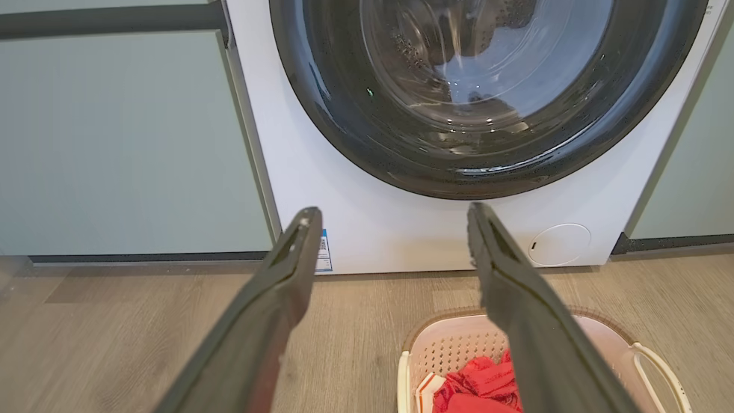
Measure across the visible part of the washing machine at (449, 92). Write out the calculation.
Physical span ≈ 59.8 cm
Endpoints: (246, 92), (688, 92)
Span in pixels = 688 − 246 = 442 px
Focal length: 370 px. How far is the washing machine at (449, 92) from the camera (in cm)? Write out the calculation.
Depth = focal length × physical span ÷ span in pixels = 370 × 59.8 ÷ 442 = 50.1 cm
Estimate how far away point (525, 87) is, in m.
0.494
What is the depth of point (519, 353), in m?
0.075
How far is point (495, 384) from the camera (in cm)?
47.9
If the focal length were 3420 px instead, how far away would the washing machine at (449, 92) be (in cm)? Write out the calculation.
Depth = focal length × physical span ÷ span in pixels = 3420 × 59.8 ÷ 442 = 462.7 cm
